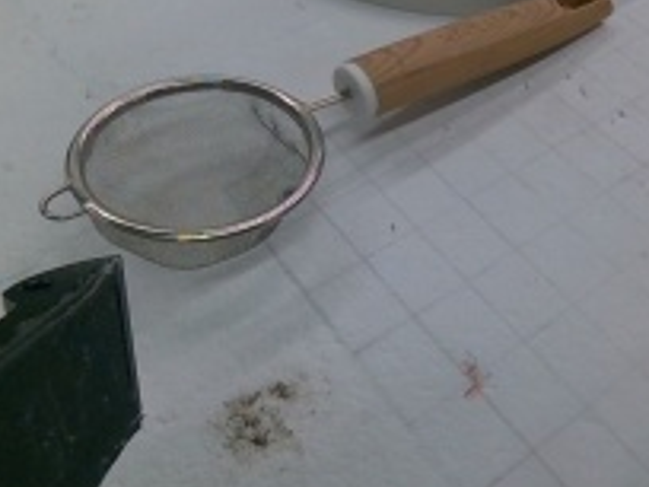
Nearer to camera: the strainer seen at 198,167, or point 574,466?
point 574,466

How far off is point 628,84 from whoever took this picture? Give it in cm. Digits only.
24.4

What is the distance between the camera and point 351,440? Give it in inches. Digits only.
6.6

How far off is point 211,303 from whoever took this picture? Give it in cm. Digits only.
19.5

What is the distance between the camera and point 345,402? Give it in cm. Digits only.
17.5

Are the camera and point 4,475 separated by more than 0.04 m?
Yes.

